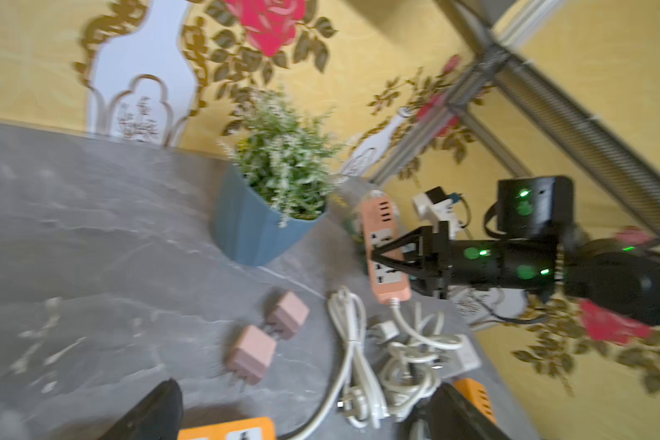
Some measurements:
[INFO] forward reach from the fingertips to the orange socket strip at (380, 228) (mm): 302
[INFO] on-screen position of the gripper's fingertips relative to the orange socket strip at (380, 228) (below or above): below
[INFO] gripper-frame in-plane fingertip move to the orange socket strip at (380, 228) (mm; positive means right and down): (114, 78)
